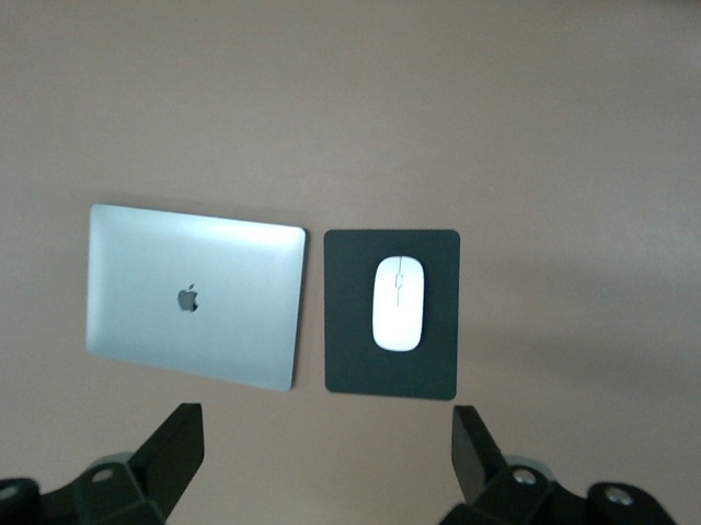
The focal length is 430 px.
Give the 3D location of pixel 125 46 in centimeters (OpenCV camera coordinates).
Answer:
(-30.0, -29.0, 55.1)

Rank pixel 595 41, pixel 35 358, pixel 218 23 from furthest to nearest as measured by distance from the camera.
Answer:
pixel 35 358
pixel 218 23
pixel 595 41

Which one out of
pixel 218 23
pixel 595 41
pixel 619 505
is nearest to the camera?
pixel 619 505

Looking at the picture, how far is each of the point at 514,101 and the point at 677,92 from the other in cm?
16.4

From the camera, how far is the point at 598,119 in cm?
46.1

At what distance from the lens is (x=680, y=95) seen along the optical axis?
445mm

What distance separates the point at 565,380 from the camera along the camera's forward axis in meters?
0.49

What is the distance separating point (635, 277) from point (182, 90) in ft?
1.94

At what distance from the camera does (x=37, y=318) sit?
615 mm

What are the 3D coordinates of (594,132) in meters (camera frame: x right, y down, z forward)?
(0.264, -0.148, 0.463)

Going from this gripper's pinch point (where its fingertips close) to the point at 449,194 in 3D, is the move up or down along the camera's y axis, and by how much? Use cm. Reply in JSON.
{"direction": "up", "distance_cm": 14.8}

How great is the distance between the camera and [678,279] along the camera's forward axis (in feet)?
1.51

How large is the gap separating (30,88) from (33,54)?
4.5 centimetres

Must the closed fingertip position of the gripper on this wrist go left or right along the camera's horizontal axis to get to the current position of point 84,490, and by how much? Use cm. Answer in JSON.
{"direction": "left", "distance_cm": 5.3}

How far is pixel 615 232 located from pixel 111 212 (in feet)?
2.06

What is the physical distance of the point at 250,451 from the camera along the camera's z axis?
1.880ft

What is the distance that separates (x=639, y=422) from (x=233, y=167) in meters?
0.57

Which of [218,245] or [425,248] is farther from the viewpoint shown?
[218,245]

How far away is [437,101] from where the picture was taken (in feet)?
1.60

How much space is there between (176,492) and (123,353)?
1.750ft

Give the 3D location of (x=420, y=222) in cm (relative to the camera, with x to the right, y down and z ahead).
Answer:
(7.8, -5.3, 50.5)

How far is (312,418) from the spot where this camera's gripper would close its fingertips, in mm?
414

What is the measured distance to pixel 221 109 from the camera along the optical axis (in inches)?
21.08

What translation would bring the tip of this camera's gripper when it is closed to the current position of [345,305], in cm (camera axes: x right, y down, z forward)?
(0.0, -1.4, 36.7)

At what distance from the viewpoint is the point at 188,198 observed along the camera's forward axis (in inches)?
21.82

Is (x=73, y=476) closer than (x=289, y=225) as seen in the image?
No
